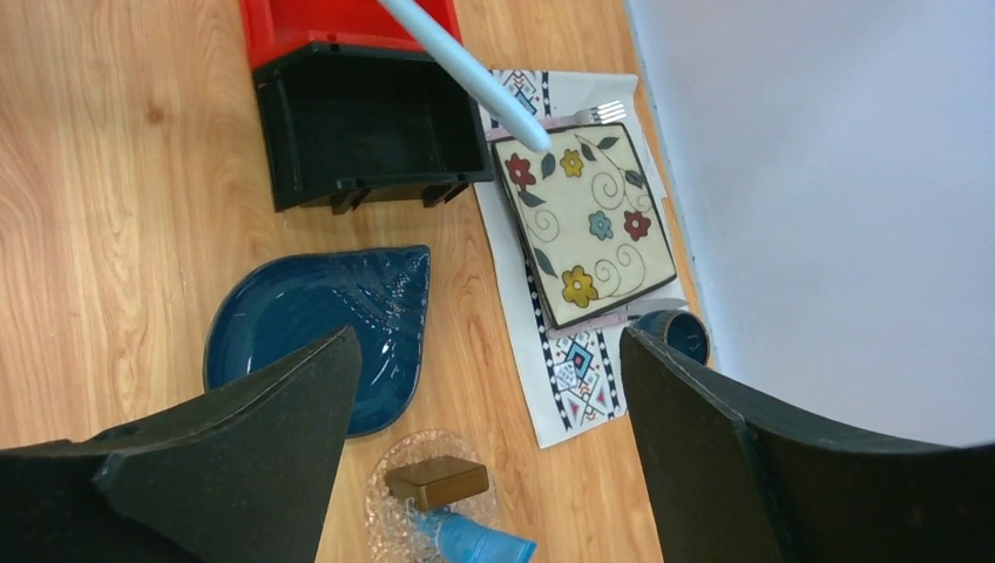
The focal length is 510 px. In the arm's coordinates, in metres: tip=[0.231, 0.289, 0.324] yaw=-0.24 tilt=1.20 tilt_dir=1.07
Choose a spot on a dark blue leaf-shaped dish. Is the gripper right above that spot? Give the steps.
Dark blue leaf-shaped dish: at (309, 293)
Where the gripper would land: (280, 380)
Error right in the image ≈ 0.011 m
Error up in the image ≈ 0.066 m
Image right, in the arm's axes = (cos(yaw), sin(yaw)) = (cos(-0.24), sin(-0.24)) = (0.971, -0.238)
Image up, in the arm's axes = (-sin(yaw), cos(yaw)) = (0.238, 0.971)
Move = error right * image right + error up * image up = 0.011 * (0.971, -0.238) + 0.066 * (0.238, 0.971) = (0.026, 0.061) m
Target = tip + move = (0.231, 0.289) + (0.026, 0.061) = (0.257, 0.350) m
Length of the move = sqrt(0.026^2 + 0.061^2) = 0.066 m
Lined up (within 0.02 m)? 0.066 >= 0.02, so no
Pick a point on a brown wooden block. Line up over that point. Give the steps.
Brown wooden block: at (444, 480)
Where the gripper would land: (280, 380)
Error right in the image ≈ 0.106 m
Error up in the image ≈ -0.074 m
Image right, in the arm's axes = (cos(yaw), sin(yaw)) = (cos(-0.24), sin(-0.24)) = (0.971, -0.238)
Image up, in the arm's axes = (-sin(yaw), cos(yaw)) = (0.238, 0.971)
Move = error right * image right + error up * image up = 0.106 * (0.971, -0.238) + (-0.074) * (0.238, 0.971) = (0.085, -0.097) m
Target = tip + move = (0.231, 0.289) + (0.085, -0.097) = (0.316, 0.192) m
Length of the move = sqrt(0.085^2 + (-0.097)^2) = 0.129 m
Lined up before moving (within 0.02 m)? 0.129 >= 0.02, so no
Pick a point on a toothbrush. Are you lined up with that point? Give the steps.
Toothbrush: at (444, 47)
Where the gripper would land: (280, 380)
Error right in the image ≈ 0.000 m
Error up in the image ≈ 0.116 m
Image right, in the arm's axes = (cos(yaw), sin(yaw)) = (cos(-0.24), sin(-0.24)) = (0.971, -0.238)
Image up, in the arm's axes = (-sin(yaw), cos(yaw)) = (0.238, 0.971)
Move = error right * image right + error up * image up = 0.000 * (0.971, -0.238) + 0.116 * (0.238, 0.971) = (0.028, 0.113) m
Target = tip + move = (0.231, 0.289) + (0.028, 0.113) = (0.259, 0.402) m
Length of the move = sqrt(0.028^2 + 0.113^2) = 0.116 m
Lined up (within 0.02 m)? 0.116 >= 0.02, so no
